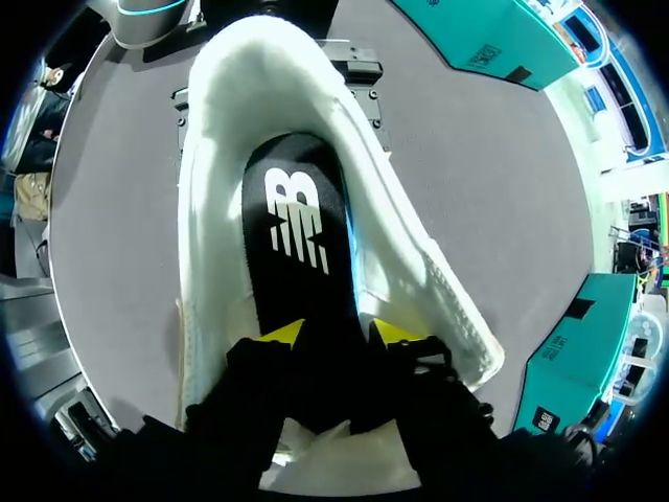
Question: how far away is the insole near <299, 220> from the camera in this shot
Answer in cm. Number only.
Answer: 11.3

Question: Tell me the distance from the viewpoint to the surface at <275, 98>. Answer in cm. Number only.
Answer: 7.4

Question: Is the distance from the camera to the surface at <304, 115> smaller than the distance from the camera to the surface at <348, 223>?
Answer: yep

